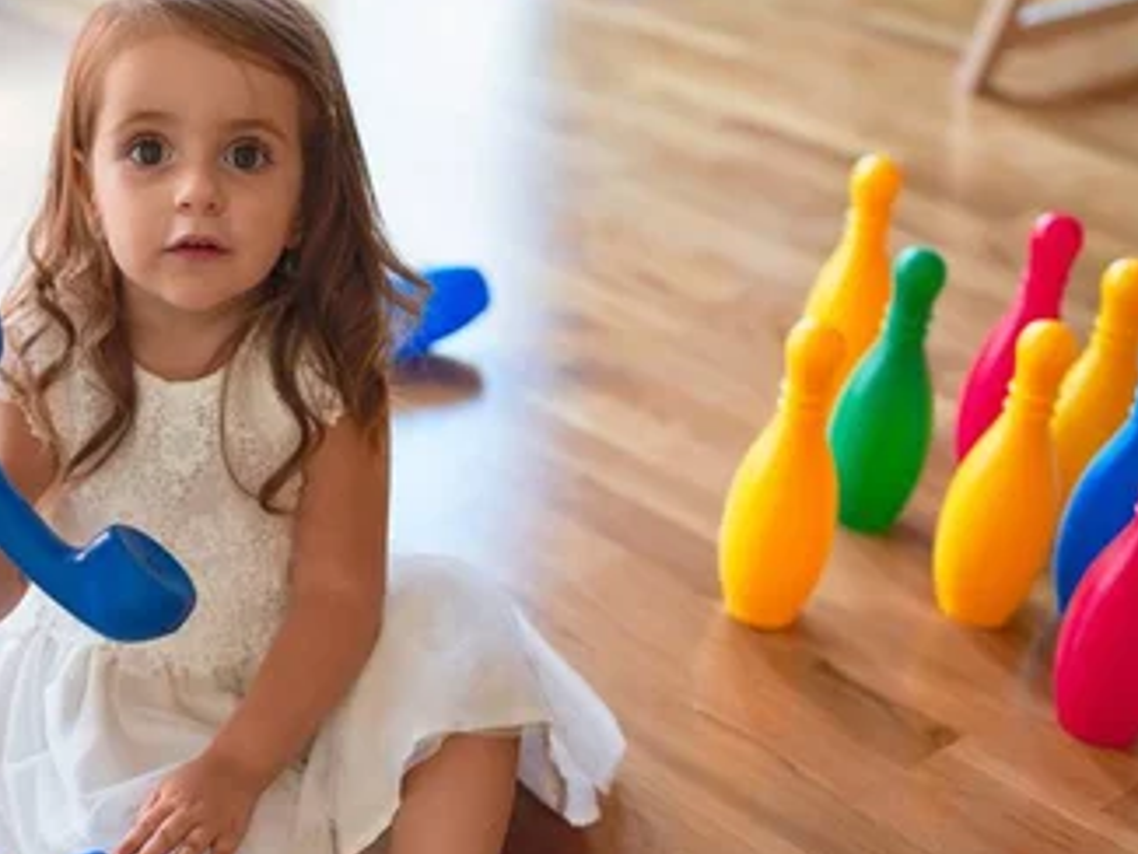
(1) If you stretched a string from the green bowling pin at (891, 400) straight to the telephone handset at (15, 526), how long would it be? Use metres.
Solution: 0.83
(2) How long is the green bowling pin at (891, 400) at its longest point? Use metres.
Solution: 0.21
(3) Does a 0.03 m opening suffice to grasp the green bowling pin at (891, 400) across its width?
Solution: no
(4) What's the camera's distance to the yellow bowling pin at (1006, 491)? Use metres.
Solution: 2.10
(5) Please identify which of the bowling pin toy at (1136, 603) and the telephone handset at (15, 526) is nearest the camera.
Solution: telephone handset
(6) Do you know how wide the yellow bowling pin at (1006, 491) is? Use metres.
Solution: 0.07
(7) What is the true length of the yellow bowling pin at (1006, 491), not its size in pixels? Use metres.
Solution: 0.21
